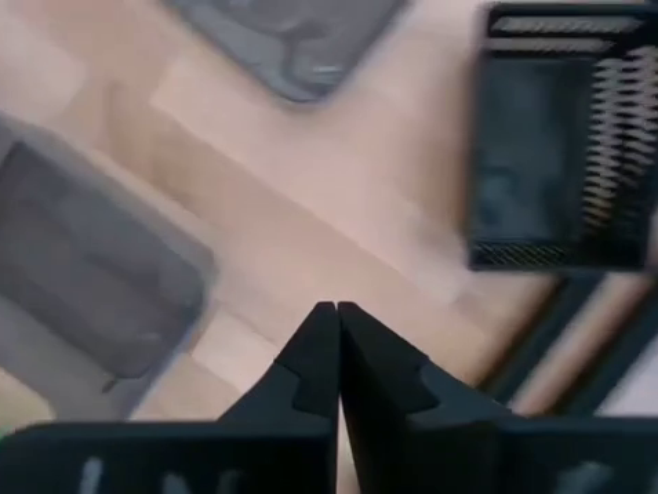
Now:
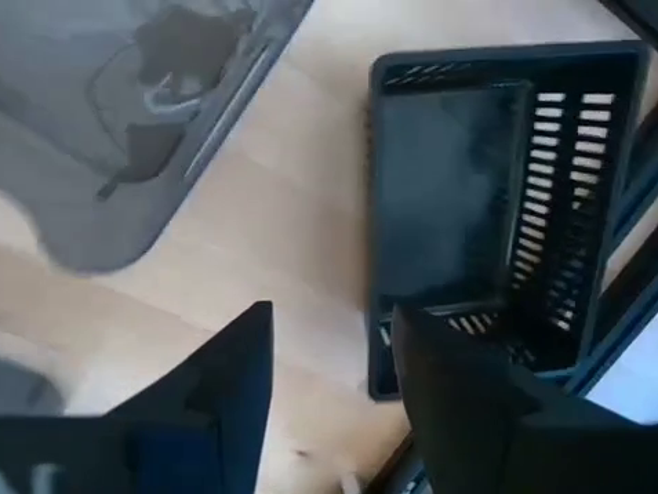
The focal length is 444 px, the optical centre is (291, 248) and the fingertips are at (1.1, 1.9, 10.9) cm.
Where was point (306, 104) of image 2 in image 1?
[419, 57]
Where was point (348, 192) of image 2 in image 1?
[452, 132]
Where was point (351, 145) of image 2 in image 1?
[455, 95]
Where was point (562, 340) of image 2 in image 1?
[625, 247]
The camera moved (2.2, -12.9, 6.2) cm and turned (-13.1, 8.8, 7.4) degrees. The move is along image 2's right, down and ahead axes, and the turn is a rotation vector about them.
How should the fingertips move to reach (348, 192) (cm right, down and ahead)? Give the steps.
In image 1: (452, 132)
Lens distortion: small
Without the rotation = (452, 132) rotated by (13.1, -8.8, -7.4) degrees = (366, 5)
Disparity in y = 5 - 192 = -187 px
Pixels from centre = 5 - 248 = -243 px
Depth = (focal length * move down - pixels from centre * move ahead) / disparity = (444 * (-12.9) - (-243) * 6.2) / (-187) = (-5727.6 - (-1506.6)) / (-187) = -4221 / (-187) = 22.6 cm
Right of the camera = (x - centre x) * depth / focal length = (348 - 291) * 22.6 / 444 = 2.9 cm
Down from the camera = (y - centre y) * depth / focal length = (192 - 248) * 22.6 / 444 = -2.9 cm
From the fingertips = (right, down, depth) - fingertips = (2.9, -2.9, 22.6) - (1.1, 1.9, 10.9) = (1.8, -4.8, 11.7) cm
Is that point where the fingertips would close? no
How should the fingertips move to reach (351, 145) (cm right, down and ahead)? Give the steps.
In image 1: (455, 95)
Lens distortion: small
Without the rotation = (455, 95) rotated by (13.1, -8.8, -7.4) degrees = (366, -39)
Disparity in y = -39 - 145 = -184 px
Pixels from centre = -39 - 248 = -287 px
Depth = (focal length * move down - pixels from centre * move ahead) / disparity = (444 * (-12.9) - (-287) * 6.2) / (-184) = (-5727.6 - (-1779.4)) / (-184) = -3948.2 / (-184) = 21.5 cm
Right of the camera = (x - centre x) * depth / focal length = (351 - 291) * 21.5 / 444 = 2.9 cm
Down from the camera = (y - centre y) * depth / focal length = (145 - 248) * 21.5 / 444 = -5.0 cm
From the fingertips = (right, down, depth) - fingertips = (2.9, -5.0, 21.5) - (1.1, 1.9, 10.9) = (1.8, -6.9, 10.6) cm
Is that point where the fingertips would close? no
